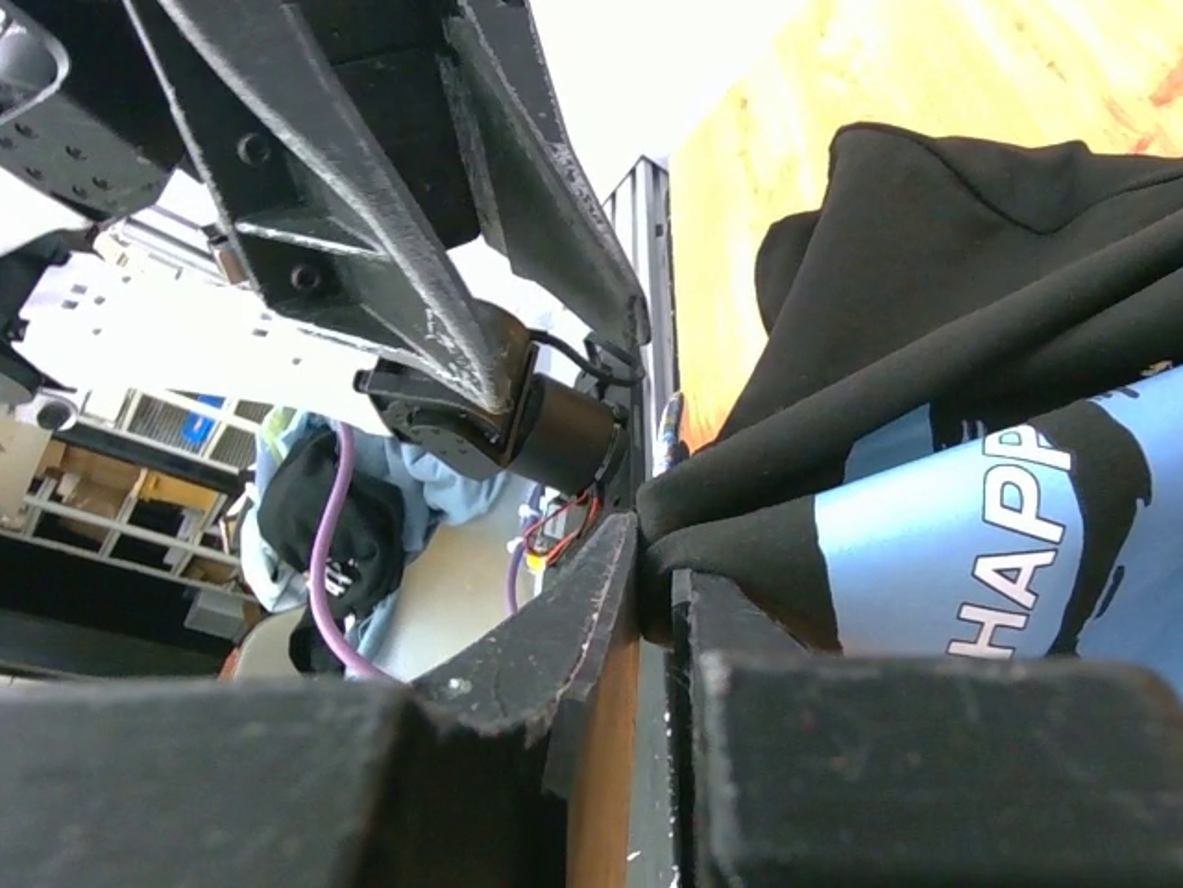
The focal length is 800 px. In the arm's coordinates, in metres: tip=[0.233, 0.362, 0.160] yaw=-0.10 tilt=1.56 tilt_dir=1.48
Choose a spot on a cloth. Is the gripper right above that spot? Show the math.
Cloth: at (666, 557)
Spot straight below the gripper: (1067, 716)
Error right in the picture ~ 0.019 m, after correcting for the viewing angle (in raw pixels, the point is left of the landing spot)
Error up in the picture ~ -0.018 m, after correcting for the viewing angle (in raw pixels, the point is above the landing spot)
Picture right, in the arm's axes = (cos(yaw), sin(yaw)) = (cos(-0.10), sin(-0.10)) = (0.995, -0.100)
Picture up, in the arm's axes = (-sin(yaw), cos(yaw)) = (0.100, 0.995)
Move = error right * picture right + error up * picture up = 0.019 * (0.995, -0.100) + (-0.018) * (0.100, 0.995) = (0.017, -0.020) m
New position = tip + move = (0.233, 0.362) + (0.017, -0.020) = (0.250, 0.342) m
Length of the move = sqrt(0.017**2 + (-0.020)**2) = 0.026 m
Lined up (within 0.02 m)? 0.026 >= 0.02, so no
